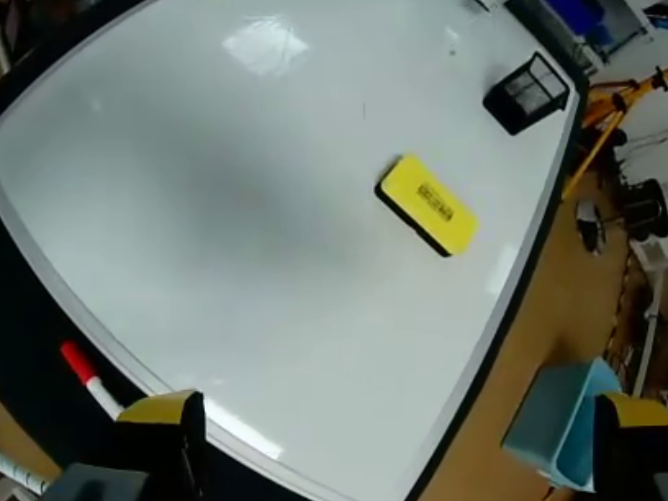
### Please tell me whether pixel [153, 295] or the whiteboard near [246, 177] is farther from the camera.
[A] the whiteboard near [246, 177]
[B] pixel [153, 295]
A

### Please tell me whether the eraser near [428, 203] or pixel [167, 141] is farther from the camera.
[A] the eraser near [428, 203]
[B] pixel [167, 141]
A

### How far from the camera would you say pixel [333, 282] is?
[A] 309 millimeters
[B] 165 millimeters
A

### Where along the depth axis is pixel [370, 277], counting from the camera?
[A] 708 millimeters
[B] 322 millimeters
B

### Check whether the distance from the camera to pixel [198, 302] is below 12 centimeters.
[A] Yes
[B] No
B

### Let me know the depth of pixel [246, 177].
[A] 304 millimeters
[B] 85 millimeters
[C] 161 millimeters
A

